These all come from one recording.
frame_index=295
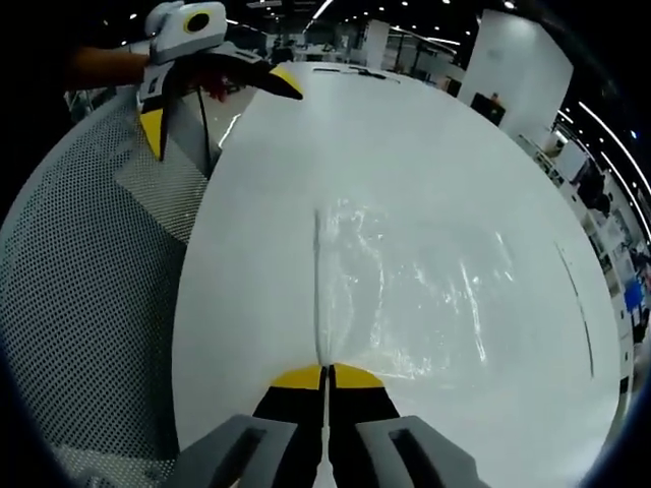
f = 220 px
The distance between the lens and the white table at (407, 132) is 33.2 centimetres.
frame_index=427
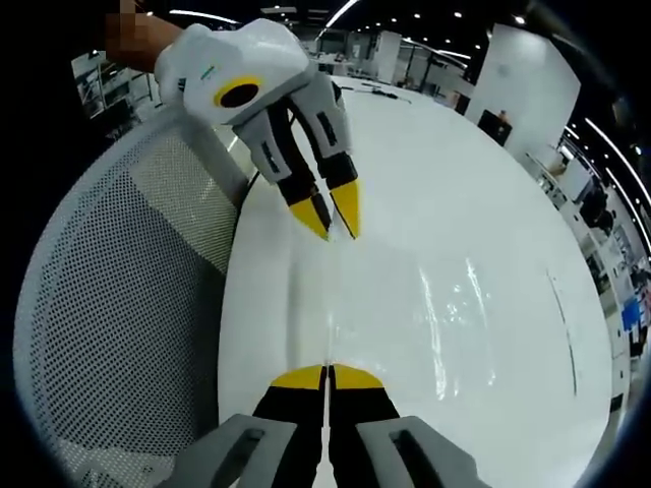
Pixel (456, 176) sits 39.3 centimetres from the camera.
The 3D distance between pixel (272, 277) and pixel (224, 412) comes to 13.9 centimetres.
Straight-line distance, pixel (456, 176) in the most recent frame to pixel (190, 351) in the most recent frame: 55.5 centimetres.
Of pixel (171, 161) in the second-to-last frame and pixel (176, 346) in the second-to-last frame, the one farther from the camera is pixel (171, 161) in the second-to-last frame.
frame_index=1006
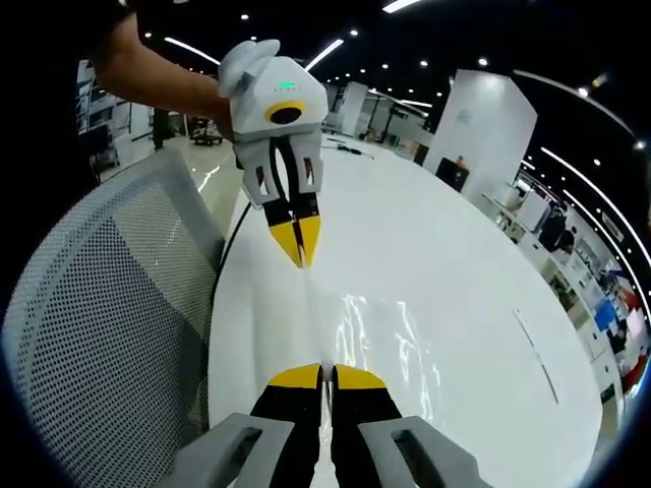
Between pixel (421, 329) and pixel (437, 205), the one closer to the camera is pixel (421, 329).
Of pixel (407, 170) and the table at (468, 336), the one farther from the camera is pixel (407, 170).
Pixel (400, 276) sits 34.5 centimetres from the camera.
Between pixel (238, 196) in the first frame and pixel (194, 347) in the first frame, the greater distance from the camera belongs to pixel (238, 196) in the first frame.
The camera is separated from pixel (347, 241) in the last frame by 38.2 centimetres.
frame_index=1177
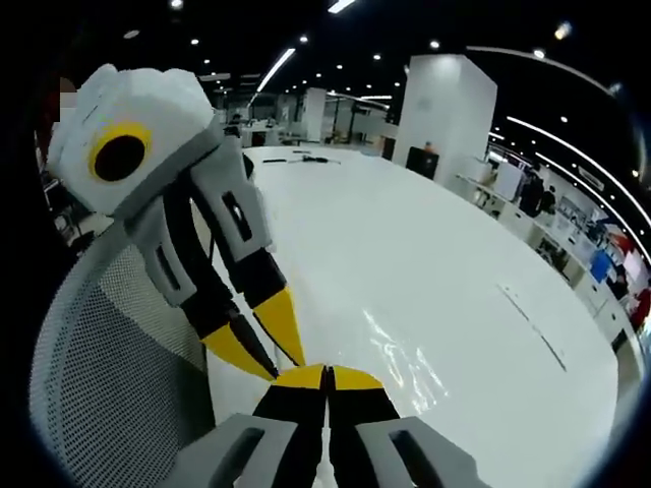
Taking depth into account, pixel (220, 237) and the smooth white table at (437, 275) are 41.0 centimetres apart.
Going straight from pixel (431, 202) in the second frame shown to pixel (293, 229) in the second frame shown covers 23.1 centimetres.
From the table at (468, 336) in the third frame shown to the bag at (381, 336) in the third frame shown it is 16.5 centimetres.
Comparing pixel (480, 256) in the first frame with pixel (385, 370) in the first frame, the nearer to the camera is pixel (385, 370) in the first frame.
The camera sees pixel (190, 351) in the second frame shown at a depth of 15.7 centimetres.
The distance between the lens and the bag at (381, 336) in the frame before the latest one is 24.8 centimetres.
